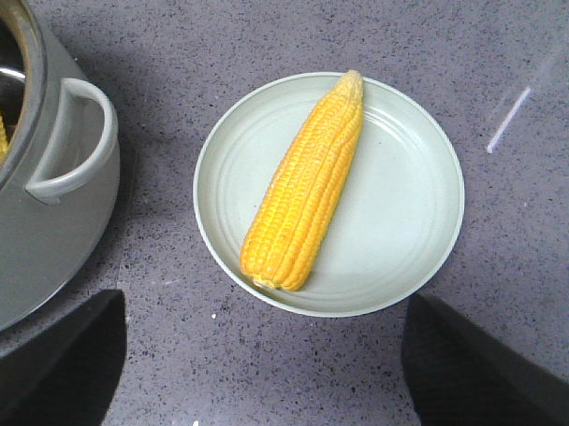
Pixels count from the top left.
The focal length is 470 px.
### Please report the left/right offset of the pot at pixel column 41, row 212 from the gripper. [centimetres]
left 12.7 cm

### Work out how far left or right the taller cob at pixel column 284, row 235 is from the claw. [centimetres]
right 1.1 cm

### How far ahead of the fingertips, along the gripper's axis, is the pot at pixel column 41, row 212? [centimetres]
14.8 cm

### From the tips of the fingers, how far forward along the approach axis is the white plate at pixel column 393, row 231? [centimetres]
21.6 cm

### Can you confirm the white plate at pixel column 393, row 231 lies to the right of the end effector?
yes

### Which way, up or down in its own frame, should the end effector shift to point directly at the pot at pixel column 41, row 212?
down

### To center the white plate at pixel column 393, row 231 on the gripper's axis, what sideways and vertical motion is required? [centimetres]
right 9.4 cm and down 6.8 cm

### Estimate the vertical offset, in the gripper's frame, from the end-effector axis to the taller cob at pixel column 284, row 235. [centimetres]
down 5.3 cm

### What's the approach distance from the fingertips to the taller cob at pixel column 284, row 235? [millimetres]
175 mm

